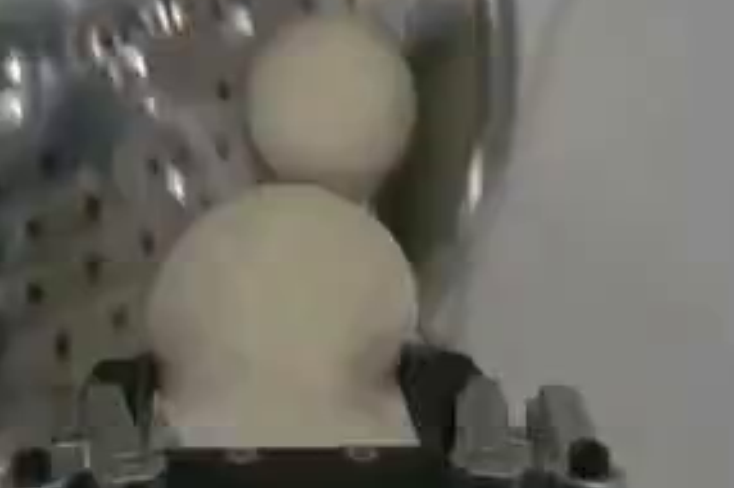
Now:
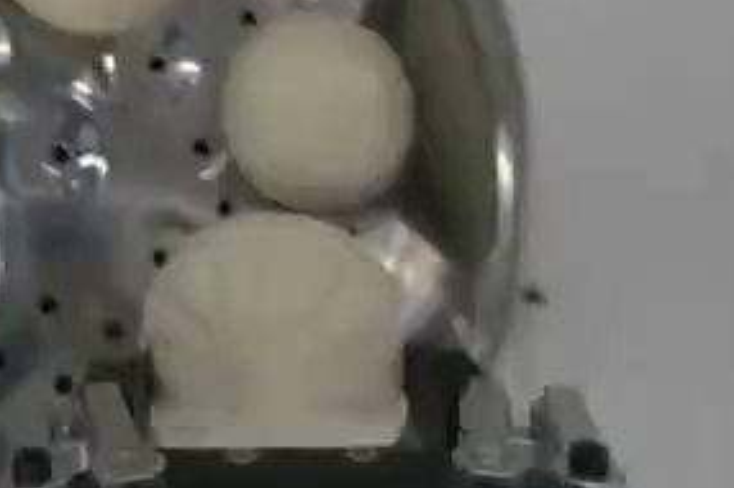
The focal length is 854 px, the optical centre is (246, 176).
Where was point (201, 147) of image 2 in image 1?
[223, 92]
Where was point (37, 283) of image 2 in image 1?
[46, 139]
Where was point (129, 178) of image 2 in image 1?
[157, 90]
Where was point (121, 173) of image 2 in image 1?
[153, 84]
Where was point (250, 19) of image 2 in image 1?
[307, 6]
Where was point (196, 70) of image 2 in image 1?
[248, 30]
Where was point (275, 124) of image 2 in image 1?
[294, 93]
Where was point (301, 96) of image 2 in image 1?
[324, 78]
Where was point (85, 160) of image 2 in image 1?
[128, 57]
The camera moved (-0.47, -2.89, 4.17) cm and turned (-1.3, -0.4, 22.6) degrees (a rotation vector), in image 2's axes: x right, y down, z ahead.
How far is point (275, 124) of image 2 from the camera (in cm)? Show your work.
Match in image 1: (294, 93)
Lens distortion: small
With the camera's turn undone = (294, 93) rotated by (1.3, 0.4, -22.6) degrees = (260, 61)
Shift in y = 61 - 124 = -63 px
Pixels from centre = 61 - 176 = -115 px
Depth = (focal length * move down - pixels from centre * move ahead) / shift = (854 * (-2.89) - (-115) * 4.17) / (-63) = (-2468.06 - (-479.55)) / (-63) = -1988.51 / (-63) = 31.6 cm
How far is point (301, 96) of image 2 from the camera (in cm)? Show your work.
Match in image 1: (324, 78)
Lens distortion: small
With the camera's turn undone = (324, 78) rotated by (1.3, 0.4, -22.6) degrees = (283, 35)
Shift in y = 35 - 96 = -61 px
Pixels from centre = 35 - 176 = -141 px
Depth = (focal length * move down - pixels from centre * move ahead) / shift = (854 * (-2.89) - (-141) * 4.17) / (-61) = (-2468.06 - (-587.97)) / (-61) = -1880.09 / (-61) = 30.8 cm
